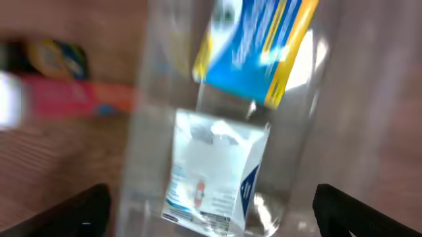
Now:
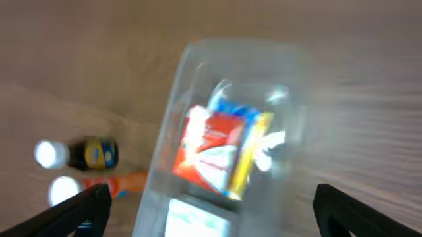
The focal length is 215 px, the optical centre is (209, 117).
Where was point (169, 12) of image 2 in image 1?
out of view
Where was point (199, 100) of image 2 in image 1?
out of view
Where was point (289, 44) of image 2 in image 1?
out of view
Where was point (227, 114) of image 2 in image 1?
out of view
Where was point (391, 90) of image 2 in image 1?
out of view
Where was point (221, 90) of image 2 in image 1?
out of view
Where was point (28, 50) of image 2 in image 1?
out of view
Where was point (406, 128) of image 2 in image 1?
out of view
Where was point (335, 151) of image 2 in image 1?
out of view
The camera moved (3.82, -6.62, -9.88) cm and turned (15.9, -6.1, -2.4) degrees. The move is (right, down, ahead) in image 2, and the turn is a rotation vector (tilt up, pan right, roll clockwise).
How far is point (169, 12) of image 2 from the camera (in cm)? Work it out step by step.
Match in image 1: out of view, so can't triangulate
Depth by eye ≈ 39.0 cm
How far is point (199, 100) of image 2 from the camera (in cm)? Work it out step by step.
Match in image 1: out of view, so can't triangulate
Depth by eye ≈ 33.8 cm
